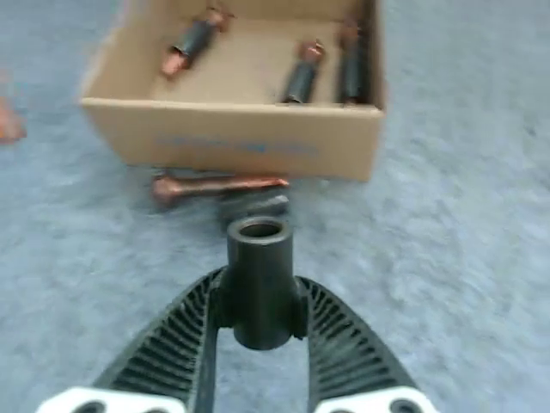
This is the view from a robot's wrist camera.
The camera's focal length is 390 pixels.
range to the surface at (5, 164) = 248mm
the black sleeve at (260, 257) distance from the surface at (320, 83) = 195mm
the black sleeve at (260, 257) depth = 101mm
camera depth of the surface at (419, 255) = 197mm
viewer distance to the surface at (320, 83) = 267mm
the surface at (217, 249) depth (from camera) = 206mm
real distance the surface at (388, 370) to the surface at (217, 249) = 137mm
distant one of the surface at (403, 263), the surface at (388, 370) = the surface at (403, 263)
